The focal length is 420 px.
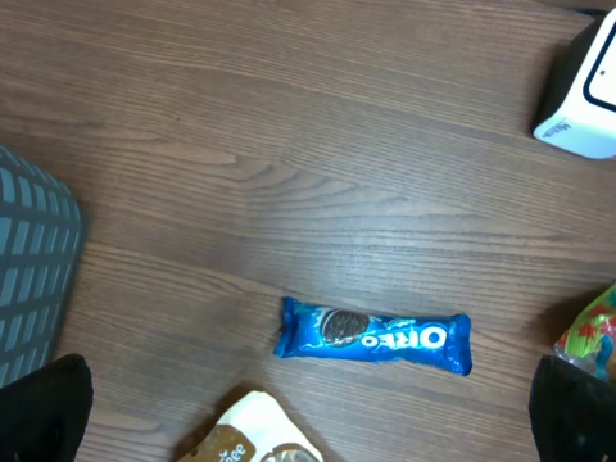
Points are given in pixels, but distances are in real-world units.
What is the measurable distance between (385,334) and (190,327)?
19.6cm

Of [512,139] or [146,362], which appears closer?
[146,362]

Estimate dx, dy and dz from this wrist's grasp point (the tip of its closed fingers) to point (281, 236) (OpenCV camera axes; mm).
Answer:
(-26, -28, 342)

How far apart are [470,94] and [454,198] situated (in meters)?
0.118

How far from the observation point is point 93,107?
1.427 feet

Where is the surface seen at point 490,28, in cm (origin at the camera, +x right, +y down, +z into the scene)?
(20.6, -22.8, 46.8)

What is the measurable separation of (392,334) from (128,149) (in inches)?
12.84

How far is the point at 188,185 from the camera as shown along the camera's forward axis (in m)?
0.435

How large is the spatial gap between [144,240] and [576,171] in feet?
1.558

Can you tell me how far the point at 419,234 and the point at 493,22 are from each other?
257 millimetres

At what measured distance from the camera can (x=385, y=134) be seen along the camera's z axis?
0.452 m

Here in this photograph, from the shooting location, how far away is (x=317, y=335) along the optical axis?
0.394 metres

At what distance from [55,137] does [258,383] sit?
13.01 inches

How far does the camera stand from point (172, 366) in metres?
0.421

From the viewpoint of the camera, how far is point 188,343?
424 millimetres

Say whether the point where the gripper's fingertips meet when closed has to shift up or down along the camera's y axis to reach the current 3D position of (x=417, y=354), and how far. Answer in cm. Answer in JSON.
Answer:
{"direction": "down", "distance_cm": 8.5}

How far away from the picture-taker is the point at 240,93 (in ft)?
1.462

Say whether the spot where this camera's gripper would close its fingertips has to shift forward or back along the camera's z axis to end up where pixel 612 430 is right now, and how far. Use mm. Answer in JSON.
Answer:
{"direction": "back", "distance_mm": 30}

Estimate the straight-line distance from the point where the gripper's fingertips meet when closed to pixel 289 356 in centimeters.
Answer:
31.9

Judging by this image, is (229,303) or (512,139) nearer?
(229,303)

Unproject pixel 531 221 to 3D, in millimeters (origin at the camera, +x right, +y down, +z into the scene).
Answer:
(244, -10, 454)

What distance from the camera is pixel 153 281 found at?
42.6cm

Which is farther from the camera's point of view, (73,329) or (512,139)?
(512,139)

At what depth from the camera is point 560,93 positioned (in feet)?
1.393

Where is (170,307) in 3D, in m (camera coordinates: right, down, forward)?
(-0.141, 0.078, 0.425)
